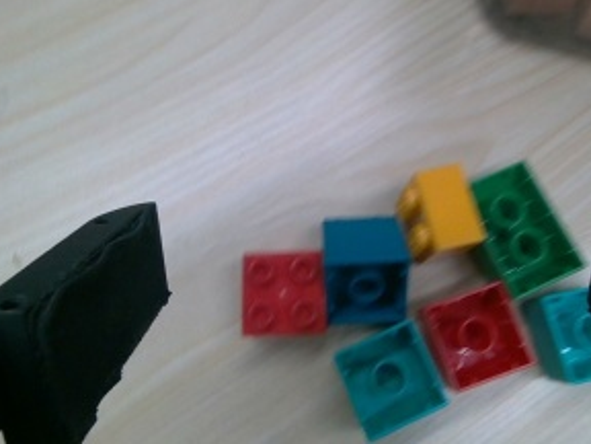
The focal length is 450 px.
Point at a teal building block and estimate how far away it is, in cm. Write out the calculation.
Position in the image: (386, 366)
Endpoints: (351, 398), (432, 360)
Apparent size = sqrt((432 - 351)^2 + (398 - 360)^2) = 89 px
Real size ≈ 3.2 cm
Distance from the camera = focal length * real size / apparent size = 450 * 3.2 / 89 = 16.2 cm
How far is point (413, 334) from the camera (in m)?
0.161
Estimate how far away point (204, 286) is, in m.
0.190
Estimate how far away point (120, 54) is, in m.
0.224
